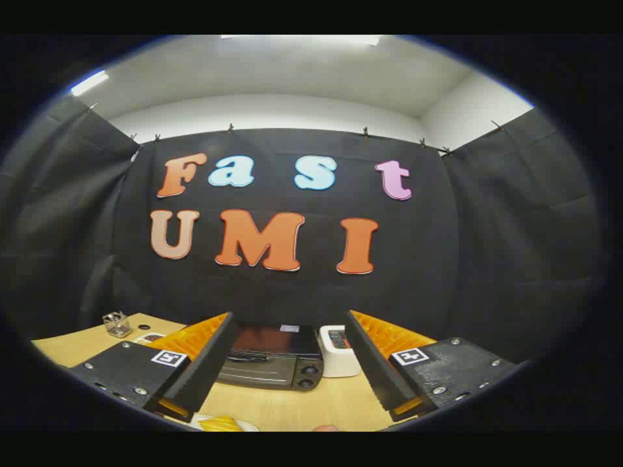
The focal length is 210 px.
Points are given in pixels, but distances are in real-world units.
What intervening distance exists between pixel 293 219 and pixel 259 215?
17.0 centimetres

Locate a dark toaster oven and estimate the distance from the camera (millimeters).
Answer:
[276,364], 403 millimeters

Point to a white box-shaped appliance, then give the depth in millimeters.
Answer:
(339, 354), 485 millimeters

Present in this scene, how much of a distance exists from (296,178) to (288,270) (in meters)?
0.544

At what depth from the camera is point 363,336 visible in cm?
10.8

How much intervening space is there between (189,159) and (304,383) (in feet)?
4.513

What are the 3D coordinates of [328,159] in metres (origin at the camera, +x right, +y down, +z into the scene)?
(0.102, -0.472, 1.093)

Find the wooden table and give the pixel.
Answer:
(293, 406)

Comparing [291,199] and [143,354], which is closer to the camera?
[143,354]

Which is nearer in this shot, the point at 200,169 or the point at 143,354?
the point at 143,354

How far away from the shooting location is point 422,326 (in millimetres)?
982

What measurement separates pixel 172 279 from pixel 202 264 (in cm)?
23.1

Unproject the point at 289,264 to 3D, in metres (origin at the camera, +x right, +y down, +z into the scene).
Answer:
(-0.102, 0.169, 0.985)

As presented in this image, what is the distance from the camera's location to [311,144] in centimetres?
111.5

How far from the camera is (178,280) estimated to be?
93.7cm

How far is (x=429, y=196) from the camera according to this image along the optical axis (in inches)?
43.44

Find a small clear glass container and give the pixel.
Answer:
[117,323]

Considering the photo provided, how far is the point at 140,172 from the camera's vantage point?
1009mm

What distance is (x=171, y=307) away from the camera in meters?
0.909

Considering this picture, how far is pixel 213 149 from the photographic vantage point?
1068 mm

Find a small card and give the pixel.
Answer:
(150, 337)
